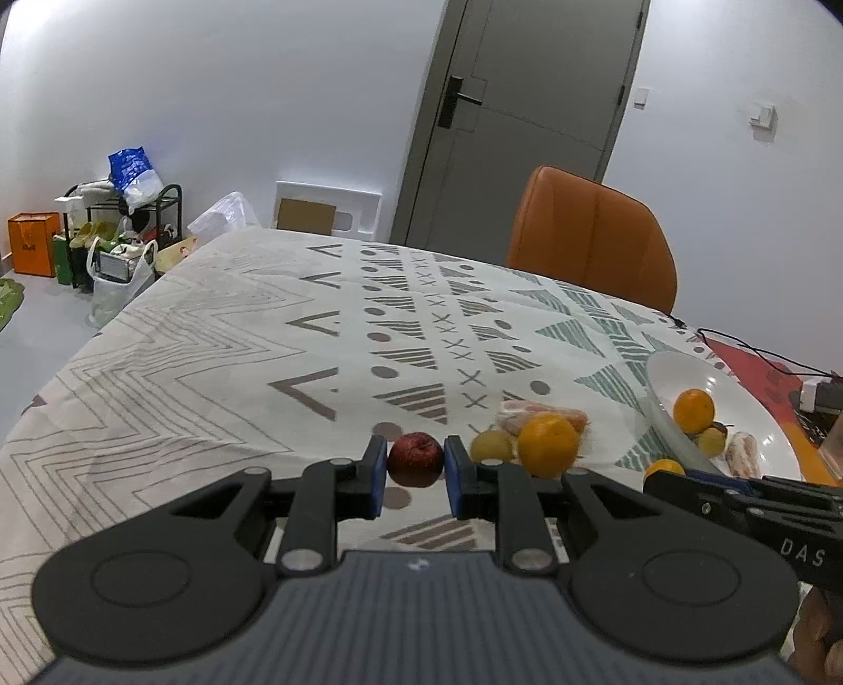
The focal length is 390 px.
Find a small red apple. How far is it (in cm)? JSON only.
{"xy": [417, 460], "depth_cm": 12.9}
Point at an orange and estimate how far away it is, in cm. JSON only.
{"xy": [695, 405], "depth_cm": 27.5}
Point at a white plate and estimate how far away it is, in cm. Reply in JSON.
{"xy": [672, 372], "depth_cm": 33.6}
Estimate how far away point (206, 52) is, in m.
1.114
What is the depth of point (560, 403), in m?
0.292
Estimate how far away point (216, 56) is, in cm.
113.6
